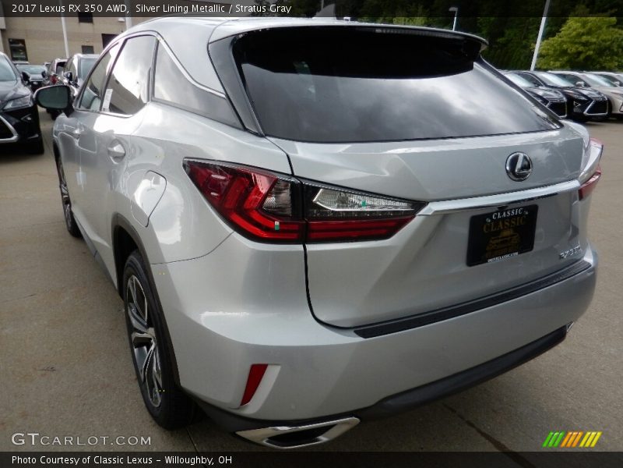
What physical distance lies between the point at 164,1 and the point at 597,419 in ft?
152

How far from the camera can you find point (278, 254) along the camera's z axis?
141cm

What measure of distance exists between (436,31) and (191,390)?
169cm

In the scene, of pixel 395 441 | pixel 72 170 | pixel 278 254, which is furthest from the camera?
pixel 72 170

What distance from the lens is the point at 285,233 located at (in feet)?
4.64

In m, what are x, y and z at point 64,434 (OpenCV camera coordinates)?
(-1.07, 0.86, 2.12)

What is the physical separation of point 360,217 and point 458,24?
67570mm

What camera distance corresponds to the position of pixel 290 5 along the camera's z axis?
875cm

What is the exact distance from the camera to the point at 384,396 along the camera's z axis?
1553 mm

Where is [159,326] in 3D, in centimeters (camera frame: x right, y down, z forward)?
(-55, 34, 179)

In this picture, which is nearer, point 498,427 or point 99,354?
point 498,427

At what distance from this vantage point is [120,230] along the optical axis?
224cm

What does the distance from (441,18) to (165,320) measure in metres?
68.7

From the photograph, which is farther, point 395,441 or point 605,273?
point 605,273

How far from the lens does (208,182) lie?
4.97ft

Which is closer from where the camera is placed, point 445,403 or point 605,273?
point 445,403

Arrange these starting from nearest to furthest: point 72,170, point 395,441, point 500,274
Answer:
1. point 500,274
2. point 395,441
3. point 72,170

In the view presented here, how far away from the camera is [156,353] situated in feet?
6.56

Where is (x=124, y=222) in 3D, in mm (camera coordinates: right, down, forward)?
(-789, -48, 2064)

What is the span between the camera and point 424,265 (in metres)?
1.54

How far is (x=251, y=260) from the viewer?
1.41 m

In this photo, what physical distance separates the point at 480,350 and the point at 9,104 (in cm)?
804

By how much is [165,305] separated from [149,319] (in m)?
0.38
